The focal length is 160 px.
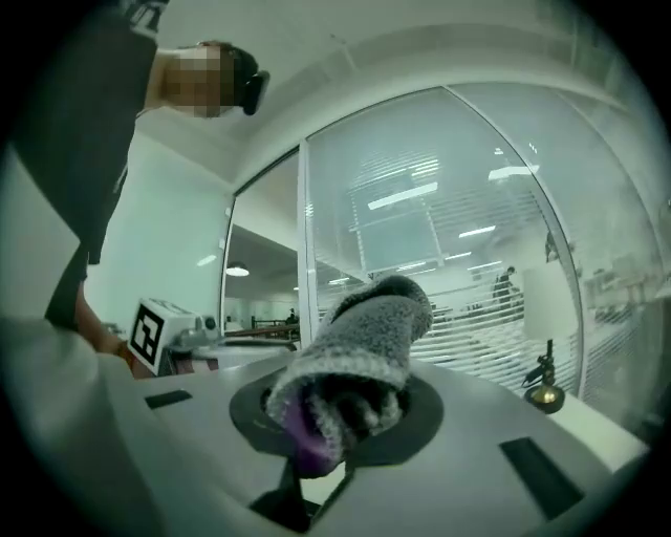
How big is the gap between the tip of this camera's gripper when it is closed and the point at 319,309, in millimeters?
584

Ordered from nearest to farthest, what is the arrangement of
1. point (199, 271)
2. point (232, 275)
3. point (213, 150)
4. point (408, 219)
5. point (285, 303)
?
point (408, 219), point (199, 271), point (213, 150), point (232, 275), point (285, 303)

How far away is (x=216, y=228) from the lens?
115.4 centimetres

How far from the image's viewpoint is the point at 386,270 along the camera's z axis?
22.78 inches

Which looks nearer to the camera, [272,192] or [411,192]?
[411,192]

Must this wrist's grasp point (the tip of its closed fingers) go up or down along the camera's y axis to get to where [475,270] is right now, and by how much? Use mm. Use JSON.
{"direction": "up", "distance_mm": 51}

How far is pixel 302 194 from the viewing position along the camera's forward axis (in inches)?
32.79

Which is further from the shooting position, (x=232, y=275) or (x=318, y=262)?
(x=232, y=275)

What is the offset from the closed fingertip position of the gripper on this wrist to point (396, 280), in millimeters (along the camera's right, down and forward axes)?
(44, -46, -10)

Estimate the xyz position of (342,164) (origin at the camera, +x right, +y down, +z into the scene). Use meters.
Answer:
(0.023, -0.570, 0.766)

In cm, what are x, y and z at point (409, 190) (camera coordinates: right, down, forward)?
(29.4, -32.6, 58.3)

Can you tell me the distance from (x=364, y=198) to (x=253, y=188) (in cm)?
121.7

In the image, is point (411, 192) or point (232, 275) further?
point (232, 275)

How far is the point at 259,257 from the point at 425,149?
10.193ft

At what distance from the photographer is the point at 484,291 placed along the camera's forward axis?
40.6cm

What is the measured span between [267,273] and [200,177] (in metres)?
2.468

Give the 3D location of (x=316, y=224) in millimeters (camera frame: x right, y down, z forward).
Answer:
(-109, -220, 766)

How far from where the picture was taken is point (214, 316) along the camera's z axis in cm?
104.4

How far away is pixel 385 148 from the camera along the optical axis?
664 mm

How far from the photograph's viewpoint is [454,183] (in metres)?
0.497

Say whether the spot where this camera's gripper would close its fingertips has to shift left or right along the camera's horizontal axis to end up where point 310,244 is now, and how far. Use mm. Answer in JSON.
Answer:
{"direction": "left", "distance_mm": 123}

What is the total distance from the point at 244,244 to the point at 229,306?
1397 mm

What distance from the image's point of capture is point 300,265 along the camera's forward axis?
736 mm

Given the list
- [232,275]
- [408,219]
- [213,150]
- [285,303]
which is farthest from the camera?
[285,303]

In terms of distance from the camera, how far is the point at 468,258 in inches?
17.70

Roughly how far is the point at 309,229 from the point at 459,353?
804mm

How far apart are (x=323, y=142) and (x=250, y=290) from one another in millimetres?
3340
